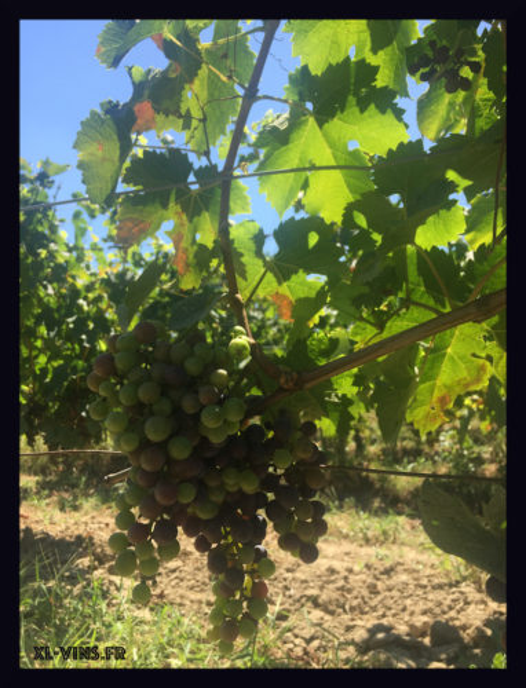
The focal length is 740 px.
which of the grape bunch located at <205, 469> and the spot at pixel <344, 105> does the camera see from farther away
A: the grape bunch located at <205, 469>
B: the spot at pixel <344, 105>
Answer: B
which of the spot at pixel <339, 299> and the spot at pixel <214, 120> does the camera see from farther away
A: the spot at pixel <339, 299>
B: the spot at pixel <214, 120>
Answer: B
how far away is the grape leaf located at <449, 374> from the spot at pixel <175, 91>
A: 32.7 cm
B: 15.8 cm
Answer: A
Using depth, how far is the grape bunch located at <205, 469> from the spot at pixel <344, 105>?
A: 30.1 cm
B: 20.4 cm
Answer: A
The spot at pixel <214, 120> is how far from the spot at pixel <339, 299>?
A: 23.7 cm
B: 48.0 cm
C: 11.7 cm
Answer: A
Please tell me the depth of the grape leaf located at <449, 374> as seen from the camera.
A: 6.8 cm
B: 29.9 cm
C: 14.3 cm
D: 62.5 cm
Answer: D
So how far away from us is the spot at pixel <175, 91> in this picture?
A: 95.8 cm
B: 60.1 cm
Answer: B
